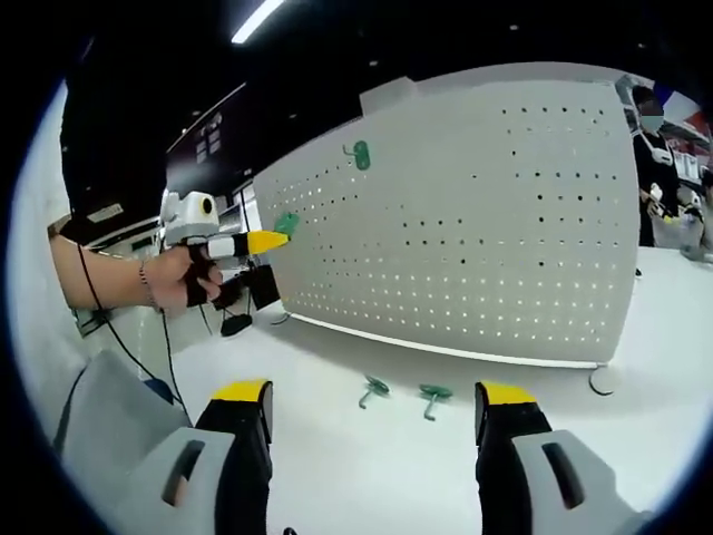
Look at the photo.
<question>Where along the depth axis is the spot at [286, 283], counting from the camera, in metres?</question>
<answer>0.553 metres</answer>
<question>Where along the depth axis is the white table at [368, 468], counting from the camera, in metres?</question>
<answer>0.182 metres</answer>
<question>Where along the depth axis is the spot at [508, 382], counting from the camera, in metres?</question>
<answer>0.252 metres</answer>
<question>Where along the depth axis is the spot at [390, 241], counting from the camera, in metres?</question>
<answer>0.342 metres</answer>
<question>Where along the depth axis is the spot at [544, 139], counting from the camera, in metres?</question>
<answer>0.175 metres</answer>
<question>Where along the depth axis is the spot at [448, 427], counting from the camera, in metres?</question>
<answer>0.216 metres</answer>
